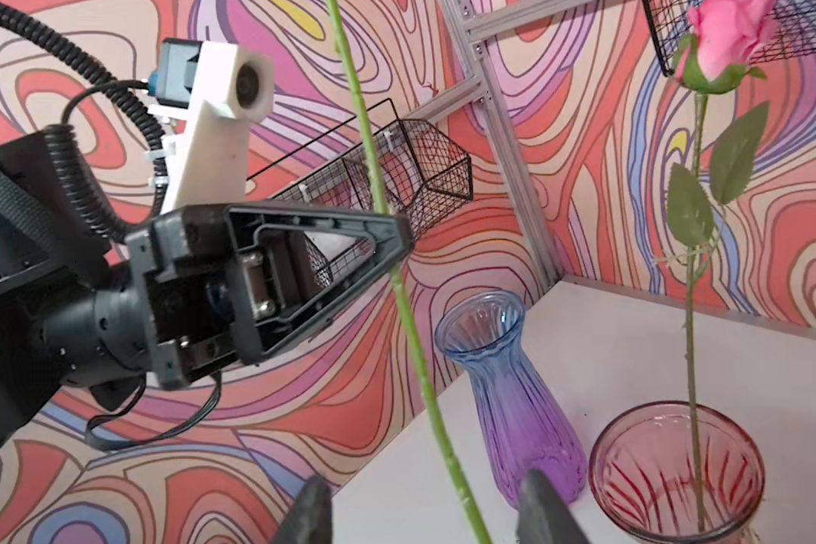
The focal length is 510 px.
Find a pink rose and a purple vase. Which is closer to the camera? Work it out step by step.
Pink rose: pixel (729, 22), depth ≈ 32.1 cm
Purple vase: pixel (530, 437), depth ≈ 54.4 cm
Compare the depths: 32.1 < 54.4
Answer: pink rose
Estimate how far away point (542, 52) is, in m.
0.797
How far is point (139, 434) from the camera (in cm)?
66.3
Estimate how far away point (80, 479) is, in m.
0.631
